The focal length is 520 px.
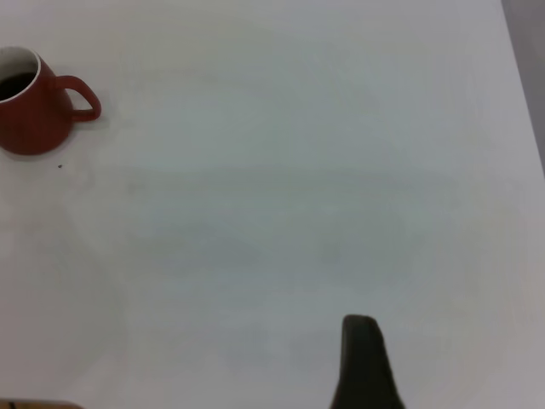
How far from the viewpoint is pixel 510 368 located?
1.510ft

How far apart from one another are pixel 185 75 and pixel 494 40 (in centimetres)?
39.1

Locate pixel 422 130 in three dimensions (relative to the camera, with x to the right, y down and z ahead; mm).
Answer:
(176, -89, 591)

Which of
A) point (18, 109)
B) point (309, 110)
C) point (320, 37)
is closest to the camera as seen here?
point (18, 109)

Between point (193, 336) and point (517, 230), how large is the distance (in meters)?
0.338

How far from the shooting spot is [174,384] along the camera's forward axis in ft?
1.488

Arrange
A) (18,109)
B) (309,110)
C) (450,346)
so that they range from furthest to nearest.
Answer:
(309,110), (18,109), (450,346)

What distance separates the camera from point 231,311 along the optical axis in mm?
486

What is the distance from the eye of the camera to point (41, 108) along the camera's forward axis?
532 millimetres

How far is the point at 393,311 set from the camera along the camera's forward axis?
0.486 metres

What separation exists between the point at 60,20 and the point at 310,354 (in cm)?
53.4

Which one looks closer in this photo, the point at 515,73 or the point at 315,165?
the point at 315,165

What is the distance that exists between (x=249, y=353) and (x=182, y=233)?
0.458ft

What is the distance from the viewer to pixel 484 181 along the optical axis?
557 mm

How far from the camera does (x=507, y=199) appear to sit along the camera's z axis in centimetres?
54.6

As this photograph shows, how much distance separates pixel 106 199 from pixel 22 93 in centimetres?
13.0

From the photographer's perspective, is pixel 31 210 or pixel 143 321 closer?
pixel 143 321

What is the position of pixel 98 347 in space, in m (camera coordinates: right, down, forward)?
(-0.153, 0.125, 0.470)

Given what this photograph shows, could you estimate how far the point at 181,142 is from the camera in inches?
22.99

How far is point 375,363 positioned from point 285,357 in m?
0.378

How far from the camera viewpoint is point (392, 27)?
2.211 feet

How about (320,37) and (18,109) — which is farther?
(320,37)

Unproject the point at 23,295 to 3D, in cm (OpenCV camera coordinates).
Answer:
(-23.1, 8.2, 49.5)
